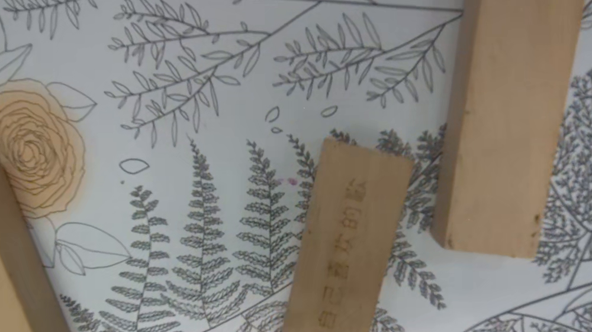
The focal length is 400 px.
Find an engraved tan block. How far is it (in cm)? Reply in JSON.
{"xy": [340, 278], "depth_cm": 11.4}
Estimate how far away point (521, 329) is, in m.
0.126
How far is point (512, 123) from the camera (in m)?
0.104
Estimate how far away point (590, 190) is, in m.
0.118
